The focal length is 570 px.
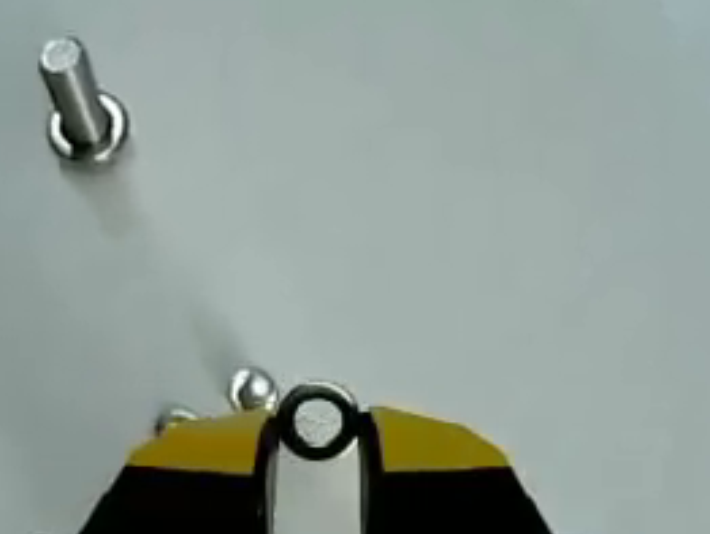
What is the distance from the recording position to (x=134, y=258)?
228mm

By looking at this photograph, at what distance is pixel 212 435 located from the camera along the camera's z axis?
98 millimetres

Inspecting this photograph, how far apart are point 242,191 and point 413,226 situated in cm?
7.8

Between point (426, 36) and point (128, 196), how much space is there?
0.178 meters

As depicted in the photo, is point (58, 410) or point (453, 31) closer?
point (58, 410)

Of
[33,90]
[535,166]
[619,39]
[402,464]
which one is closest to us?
[402,464]

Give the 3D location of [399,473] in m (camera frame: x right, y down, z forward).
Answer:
(0.008, 0.034, 0.090)

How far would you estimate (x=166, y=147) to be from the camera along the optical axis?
0.244m

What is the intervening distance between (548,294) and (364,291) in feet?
0.295

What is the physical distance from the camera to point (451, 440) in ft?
0.328

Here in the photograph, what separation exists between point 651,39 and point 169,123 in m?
0.319

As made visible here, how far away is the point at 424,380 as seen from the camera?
0.786 ft

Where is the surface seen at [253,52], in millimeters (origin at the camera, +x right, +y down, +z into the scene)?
(-50, -106, 267)

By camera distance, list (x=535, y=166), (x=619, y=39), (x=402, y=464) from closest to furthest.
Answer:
(x=402, y=464)
(x=535, y=166)
(x=619, y=39)

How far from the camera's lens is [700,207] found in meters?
0.301

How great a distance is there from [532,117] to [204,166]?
173mm

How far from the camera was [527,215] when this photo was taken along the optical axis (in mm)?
273

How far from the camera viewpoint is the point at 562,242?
10.72 inches

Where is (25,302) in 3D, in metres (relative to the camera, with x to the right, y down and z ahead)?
(-0.136, 0.020, 0.212)

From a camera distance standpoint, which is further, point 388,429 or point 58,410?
point 58,410

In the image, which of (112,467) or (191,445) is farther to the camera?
(112,467)

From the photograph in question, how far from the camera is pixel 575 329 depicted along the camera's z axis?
0.856ft

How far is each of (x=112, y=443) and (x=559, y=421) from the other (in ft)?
0.626
